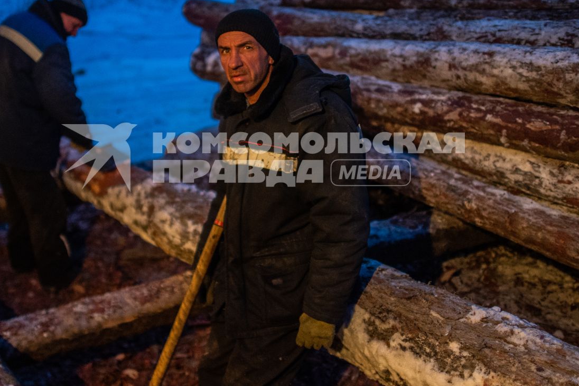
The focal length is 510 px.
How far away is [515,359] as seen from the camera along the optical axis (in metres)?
2.06

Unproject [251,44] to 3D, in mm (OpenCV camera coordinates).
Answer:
(-173, -670, 2232)

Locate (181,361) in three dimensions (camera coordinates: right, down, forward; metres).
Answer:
(-0.75, 1.15, 3.54)

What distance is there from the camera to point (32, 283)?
4503mm

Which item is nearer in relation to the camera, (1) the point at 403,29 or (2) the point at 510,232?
(2) the point at 510,232

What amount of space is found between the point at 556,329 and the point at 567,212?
2.47 ft

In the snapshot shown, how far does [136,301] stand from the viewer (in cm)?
329

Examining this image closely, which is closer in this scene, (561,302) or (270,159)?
(270,159)

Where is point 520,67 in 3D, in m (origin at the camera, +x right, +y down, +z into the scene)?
(1.64, -0.90, 3.65)

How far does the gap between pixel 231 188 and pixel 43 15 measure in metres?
2.73

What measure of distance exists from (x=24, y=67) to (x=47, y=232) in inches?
54.5

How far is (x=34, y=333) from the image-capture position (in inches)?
119

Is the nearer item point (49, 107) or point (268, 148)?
point (268, 148)

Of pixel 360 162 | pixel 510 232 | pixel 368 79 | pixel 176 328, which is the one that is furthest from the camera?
pixel 368 79

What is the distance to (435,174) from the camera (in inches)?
153

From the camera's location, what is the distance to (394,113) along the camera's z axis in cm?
436

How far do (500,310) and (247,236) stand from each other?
3.83ft

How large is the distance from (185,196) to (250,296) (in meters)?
1.60

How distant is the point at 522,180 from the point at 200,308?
2416 millimetres

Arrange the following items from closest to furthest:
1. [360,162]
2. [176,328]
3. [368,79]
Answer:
[360,162]
[176,328]
[368,79]

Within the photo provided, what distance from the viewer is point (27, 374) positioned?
3.44m

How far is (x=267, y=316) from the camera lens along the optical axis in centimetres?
237

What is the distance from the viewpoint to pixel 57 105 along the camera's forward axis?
3.79 metres
